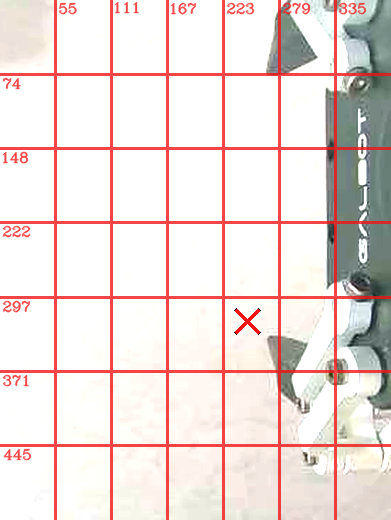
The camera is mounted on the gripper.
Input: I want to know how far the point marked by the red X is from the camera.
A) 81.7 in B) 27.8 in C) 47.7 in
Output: B
